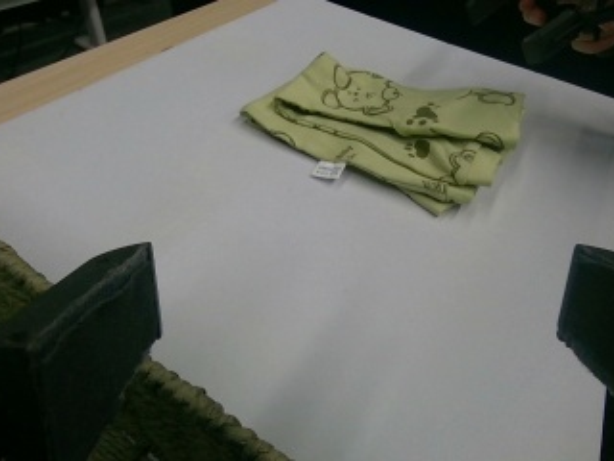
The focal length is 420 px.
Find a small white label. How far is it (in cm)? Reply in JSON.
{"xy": [329, 169], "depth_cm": 36.1}
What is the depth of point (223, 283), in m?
0.279
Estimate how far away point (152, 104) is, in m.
0.404
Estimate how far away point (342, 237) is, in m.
0.318
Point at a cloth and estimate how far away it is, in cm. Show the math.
Pixel: (425, 139)
Opposite edges: (245, 106), (503, 159)
Span in the image = √((503 − 245)² + (159 − 106)²) = 263 px
Real span ≈ 23.8 cm
Depth = focal length × real span / span in the image = 420 × 23.8 / 263 = 38.0 cm
